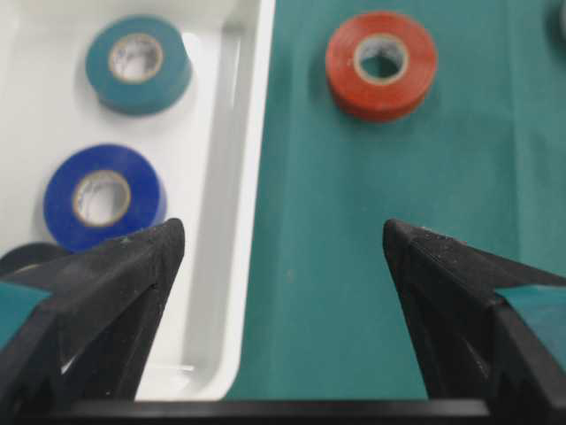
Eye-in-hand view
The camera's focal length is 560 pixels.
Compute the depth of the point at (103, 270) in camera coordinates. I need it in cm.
11.3 cm.
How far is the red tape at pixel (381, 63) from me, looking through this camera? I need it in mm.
392 mm.
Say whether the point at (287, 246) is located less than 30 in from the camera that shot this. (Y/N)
Y.
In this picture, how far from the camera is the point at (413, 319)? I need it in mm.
141 mm.
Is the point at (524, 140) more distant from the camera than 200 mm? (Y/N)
Y.
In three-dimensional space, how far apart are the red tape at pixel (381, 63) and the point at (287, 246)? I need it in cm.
14.5 cm.
